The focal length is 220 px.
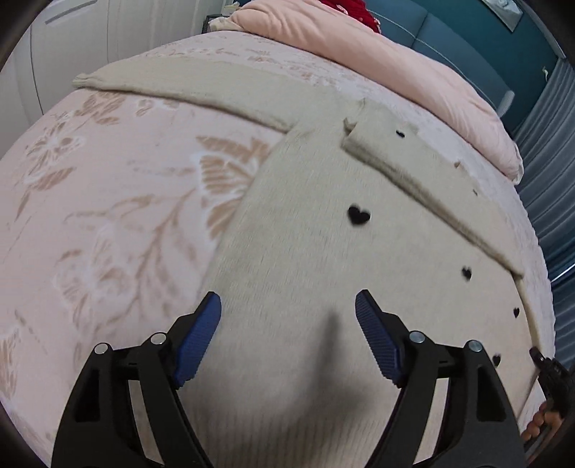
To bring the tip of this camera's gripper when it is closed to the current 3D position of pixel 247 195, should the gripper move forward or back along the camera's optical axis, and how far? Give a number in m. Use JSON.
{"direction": "forward", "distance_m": 0.037}

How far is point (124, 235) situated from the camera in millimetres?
121

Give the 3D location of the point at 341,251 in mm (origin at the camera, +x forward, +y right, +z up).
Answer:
(169, 42, -14)

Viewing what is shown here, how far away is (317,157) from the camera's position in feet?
0.70

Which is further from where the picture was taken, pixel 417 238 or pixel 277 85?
pixel 277 85

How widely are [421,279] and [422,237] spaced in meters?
0.05

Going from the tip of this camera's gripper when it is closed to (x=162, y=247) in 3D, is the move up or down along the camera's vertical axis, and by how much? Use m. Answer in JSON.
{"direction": "up", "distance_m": 0.026}

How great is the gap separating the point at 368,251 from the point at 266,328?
105mm

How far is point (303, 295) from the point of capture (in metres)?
0.14

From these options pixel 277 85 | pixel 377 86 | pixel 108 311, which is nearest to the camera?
pixel 108 311

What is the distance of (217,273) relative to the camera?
13.3cm

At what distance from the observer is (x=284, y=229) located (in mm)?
164

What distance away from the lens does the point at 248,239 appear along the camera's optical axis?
0.15 meters

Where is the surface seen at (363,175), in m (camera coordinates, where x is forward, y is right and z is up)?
(0.225, 0.083, 0.063)

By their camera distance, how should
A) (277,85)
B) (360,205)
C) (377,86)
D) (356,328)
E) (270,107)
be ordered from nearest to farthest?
(356,328) < (360,205) < (270,107) < (277,85) < (377,86)

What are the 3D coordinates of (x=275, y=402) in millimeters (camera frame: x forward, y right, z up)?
(102, -7, -98)

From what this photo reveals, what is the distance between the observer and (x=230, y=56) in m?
0.33

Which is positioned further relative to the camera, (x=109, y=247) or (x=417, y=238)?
(x=417, y=238)

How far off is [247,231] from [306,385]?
0.11 meters

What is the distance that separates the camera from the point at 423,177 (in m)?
0.28

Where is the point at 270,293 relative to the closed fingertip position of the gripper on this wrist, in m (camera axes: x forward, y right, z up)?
(0.007, -0.010, -0.003)

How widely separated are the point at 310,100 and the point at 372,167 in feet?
0.52

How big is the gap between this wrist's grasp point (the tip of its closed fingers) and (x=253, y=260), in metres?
0.03

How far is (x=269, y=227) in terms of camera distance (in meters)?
0.16

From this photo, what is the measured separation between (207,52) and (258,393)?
546mm

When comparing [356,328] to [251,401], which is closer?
[251,401]
